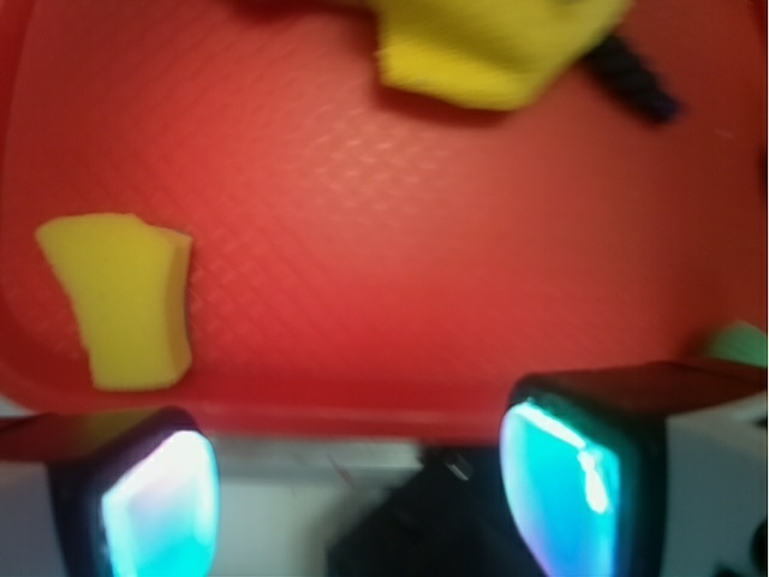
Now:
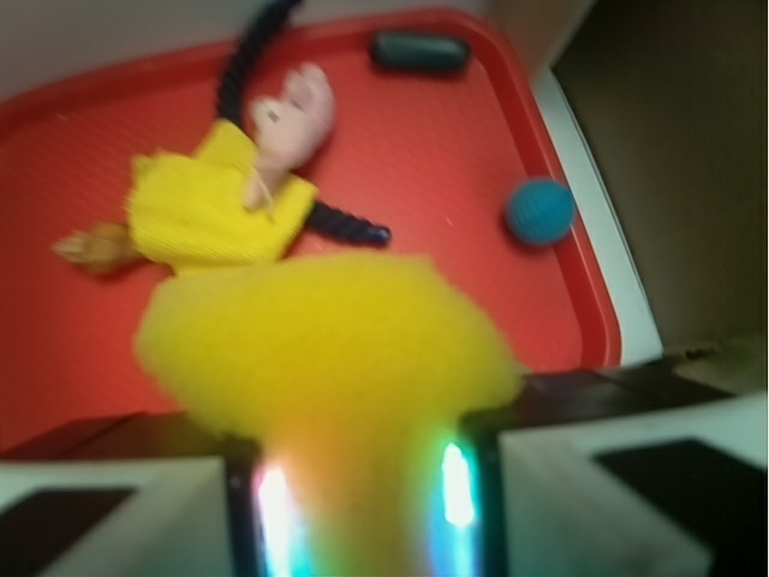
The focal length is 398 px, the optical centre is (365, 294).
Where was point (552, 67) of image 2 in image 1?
out of view
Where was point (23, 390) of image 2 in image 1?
[79, 141]
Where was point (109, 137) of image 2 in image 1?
out of view
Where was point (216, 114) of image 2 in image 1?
out of view
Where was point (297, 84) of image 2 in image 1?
out of view
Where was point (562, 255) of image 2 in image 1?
out of view
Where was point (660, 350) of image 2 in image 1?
out of view
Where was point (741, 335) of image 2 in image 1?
out of view
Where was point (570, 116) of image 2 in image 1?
out of view
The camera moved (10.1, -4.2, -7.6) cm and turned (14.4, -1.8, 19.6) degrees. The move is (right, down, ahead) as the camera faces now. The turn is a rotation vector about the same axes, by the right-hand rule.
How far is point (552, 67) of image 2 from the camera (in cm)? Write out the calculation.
In image 1: out of view, so can't triangulate
Estimated depth ≈ 29.8 cm
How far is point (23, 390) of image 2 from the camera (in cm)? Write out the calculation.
In image 1: (79, 141)
Lens distortion: too large to triangulate
Estimated depth ≈ 22.9 cm
